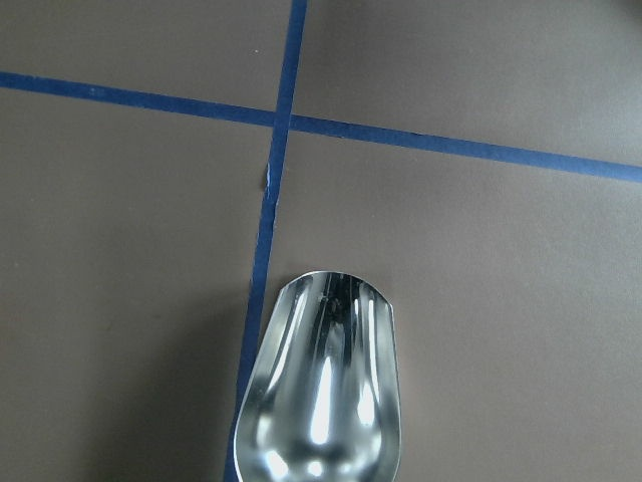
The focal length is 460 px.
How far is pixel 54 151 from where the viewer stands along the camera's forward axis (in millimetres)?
297

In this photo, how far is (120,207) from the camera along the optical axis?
29.9cm

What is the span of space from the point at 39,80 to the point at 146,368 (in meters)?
0.197

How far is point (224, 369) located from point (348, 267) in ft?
0.346

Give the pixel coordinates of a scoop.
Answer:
[321,393]

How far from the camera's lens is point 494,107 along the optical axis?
30.3 cm

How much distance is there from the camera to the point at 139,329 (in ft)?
0.993

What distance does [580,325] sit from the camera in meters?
0.310

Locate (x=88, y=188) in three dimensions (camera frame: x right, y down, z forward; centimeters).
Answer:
(-15.0, -3.3, 29.8)

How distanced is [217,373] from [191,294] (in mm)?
54

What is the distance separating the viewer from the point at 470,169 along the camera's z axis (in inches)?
11.97

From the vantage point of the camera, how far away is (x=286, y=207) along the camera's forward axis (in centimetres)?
30.2

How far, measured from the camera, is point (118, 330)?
0.992 ft

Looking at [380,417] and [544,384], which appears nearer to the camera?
[380,417]

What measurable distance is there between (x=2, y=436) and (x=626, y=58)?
0.480 meters

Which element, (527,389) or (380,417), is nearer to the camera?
(380,417)

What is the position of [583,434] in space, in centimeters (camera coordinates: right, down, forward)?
(17.7, 13.2, 31.3)
